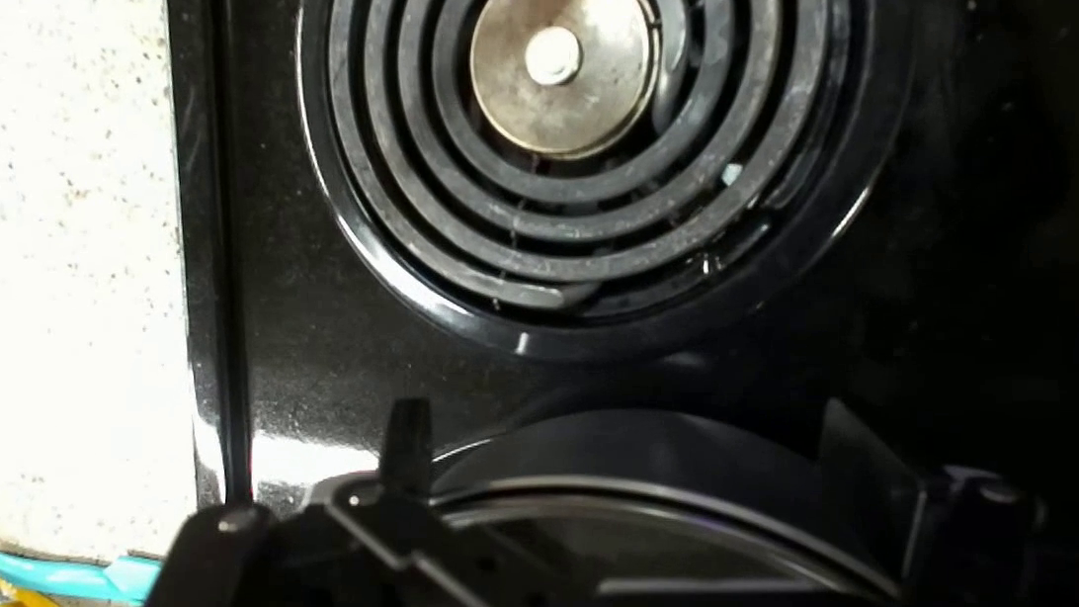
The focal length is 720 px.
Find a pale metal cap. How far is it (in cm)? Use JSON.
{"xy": [560, 99], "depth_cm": 20.9}
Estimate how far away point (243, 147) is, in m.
0.26
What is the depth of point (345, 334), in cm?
26.8
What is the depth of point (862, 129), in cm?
19.5
